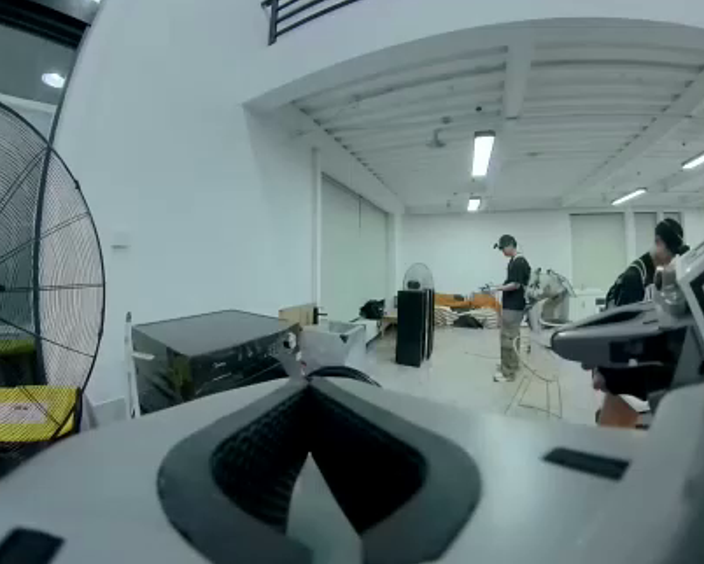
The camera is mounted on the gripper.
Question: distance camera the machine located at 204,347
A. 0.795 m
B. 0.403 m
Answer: A. 0.795 m

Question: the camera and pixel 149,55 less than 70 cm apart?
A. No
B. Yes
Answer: A. No

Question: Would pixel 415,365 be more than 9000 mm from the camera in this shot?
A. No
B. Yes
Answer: A. No

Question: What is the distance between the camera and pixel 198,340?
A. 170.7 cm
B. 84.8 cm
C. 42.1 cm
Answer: B. 84.8 cm

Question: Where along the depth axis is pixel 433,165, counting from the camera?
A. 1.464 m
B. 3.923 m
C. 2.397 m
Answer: B. 3.923 m

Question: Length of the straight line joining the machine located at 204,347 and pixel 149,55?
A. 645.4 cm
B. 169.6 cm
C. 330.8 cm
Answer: B. 169.6 cm

